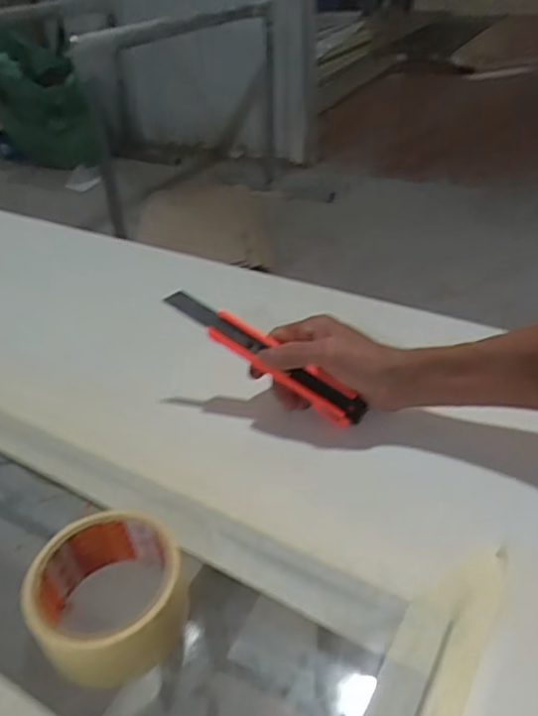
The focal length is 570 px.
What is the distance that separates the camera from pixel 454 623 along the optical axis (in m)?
0.334

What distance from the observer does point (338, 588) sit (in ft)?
1.166

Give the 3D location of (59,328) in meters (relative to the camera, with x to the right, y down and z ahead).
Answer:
(-0.326, -0.046, 0.882)

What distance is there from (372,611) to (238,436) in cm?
18.5

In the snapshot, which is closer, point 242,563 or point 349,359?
point 242,563

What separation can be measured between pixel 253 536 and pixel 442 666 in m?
0.139

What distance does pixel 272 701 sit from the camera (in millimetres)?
323

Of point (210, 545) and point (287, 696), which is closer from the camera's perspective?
point (287, 696)

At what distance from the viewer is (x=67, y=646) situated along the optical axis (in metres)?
0.308

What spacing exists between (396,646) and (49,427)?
330mm

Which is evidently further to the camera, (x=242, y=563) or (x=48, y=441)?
(x=48, y=441)

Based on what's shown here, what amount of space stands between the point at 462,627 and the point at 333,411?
18.8 centimetres

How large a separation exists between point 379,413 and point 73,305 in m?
0.560

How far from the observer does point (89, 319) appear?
859 mm

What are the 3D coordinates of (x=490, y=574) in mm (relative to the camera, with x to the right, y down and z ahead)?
(141, 138, 362)

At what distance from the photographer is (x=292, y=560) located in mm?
372

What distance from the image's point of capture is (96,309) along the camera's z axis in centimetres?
84.1

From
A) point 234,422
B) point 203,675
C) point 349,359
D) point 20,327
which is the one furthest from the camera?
point 20,327

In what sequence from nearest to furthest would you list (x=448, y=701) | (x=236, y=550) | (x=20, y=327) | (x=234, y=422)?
(x=448, y=701) → (x=236, y=550) → (x=234, y=422) → (x=20, y=327)

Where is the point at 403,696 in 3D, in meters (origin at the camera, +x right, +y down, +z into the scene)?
(0.072, 0.181, 0.304)

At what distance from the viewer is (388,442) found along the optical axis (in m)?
0.461

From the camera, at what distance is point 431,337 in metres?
0.637

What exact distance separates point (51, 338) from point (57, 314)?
0.046 meters
